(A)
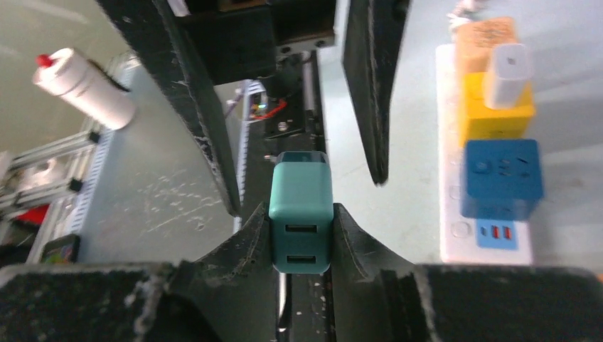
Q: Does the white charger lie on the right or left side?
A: right
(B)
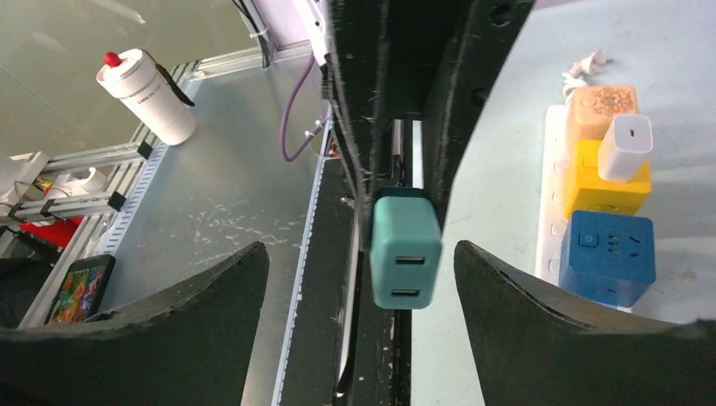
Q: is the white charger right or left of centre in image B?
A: right
